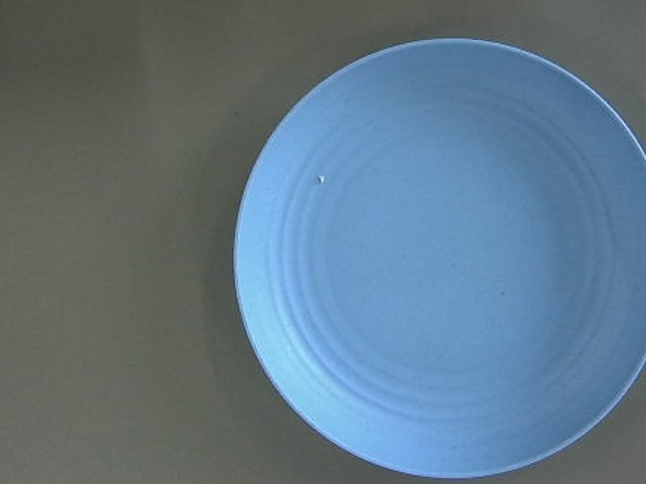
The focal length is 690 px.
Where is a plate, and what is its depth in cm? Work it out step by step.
Position in the image: (453, 256)
Edge pixels: (453, 39), (453, 477)
Span in the image = 477 - 39 = 438 px
Actual span ~ 22.8 cm
Depth = focal length * actual span / span in the image = 690 * 22.8 / 438 = 35.9 cm
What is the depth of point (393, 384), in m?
0.369
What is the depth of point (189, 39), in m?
0.385
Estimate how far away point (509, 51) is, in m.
0.366
